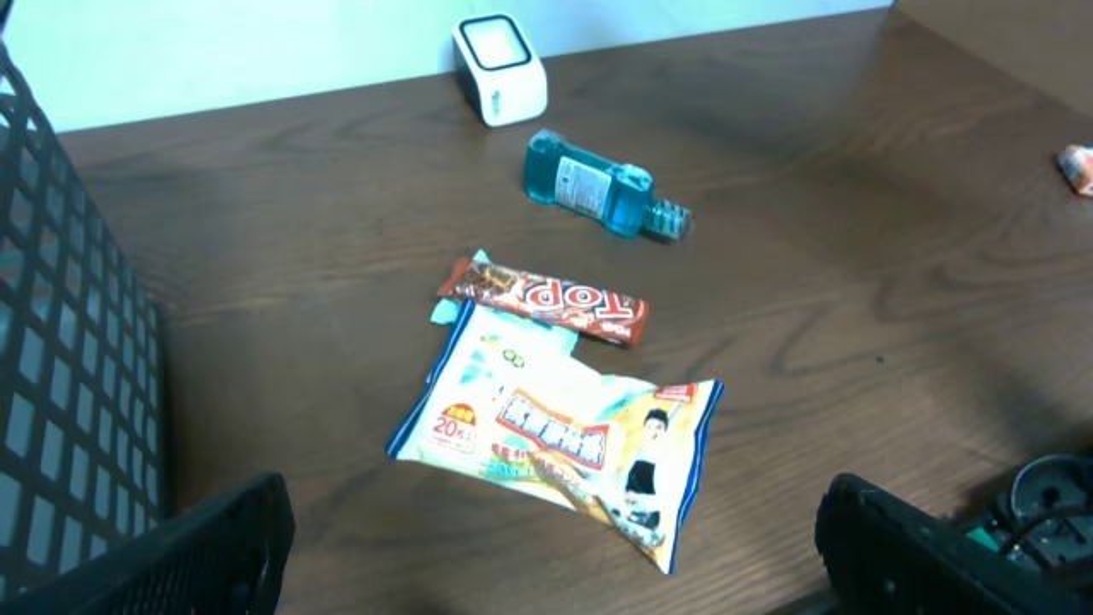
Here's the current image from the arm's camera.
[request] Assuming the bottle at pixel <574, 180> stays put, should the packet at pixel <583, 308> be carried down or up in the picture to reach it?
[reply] Up
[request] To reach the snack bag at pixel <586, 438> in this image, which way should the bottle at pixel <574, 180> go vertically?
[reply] Down
